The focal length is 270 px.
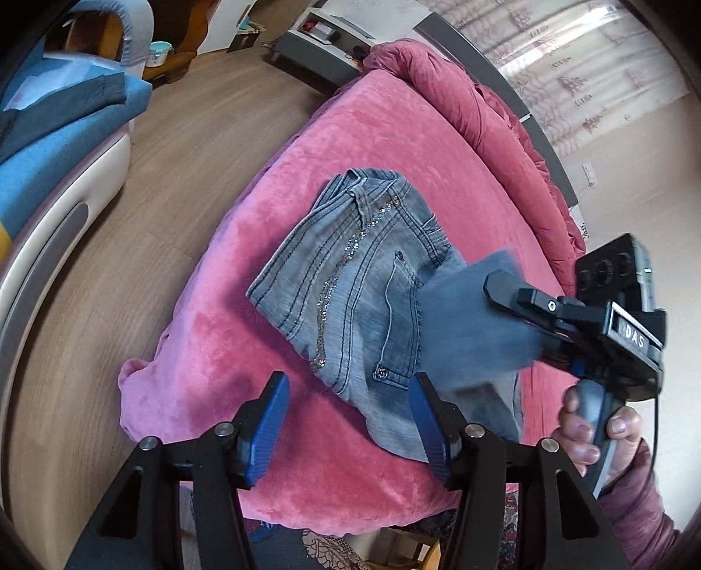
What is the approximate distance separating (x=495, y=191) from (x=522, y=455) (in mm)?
892

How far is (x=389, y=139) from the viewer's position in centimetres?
39.2

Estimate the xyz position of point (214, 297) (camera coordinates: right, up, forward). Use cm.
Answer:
(-8.7, 0.5, 16.4)

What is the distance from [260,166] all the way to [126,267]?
54.4 centimetres

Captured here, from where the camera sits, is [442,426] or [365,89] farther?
[365,89]

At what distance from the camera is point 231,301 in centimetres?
16.8

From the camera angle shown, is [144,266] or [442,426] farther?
[144,266]

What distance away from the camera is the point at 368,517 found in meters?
0.16

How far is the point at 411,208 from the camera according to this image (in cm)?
25.3

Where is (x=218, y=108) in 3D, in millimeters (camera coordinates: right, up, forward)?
(-502, 765, 760)

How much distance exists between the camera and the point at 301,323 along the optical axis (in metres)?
0.14

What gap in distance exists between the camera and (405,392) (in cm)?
20.5

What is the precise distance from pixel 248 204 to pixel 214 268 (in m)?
0.08

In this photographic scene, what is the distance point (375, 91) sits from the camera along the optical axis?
0.47 metres

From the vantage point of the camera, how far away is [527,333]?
0.456 feet

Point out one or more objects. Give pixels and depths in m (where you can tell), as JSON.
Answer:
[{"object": "pink bed", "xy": [373, 131], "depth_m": 0.373}, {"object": "blue sofa", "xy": [44, 144]}, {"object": "rolled red duvet", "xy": [481, 114], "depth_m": 0.693}]

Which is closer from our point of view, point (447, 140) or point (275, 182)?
point (275, 182)

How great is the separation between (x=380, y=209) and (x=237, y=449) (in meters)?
0.21
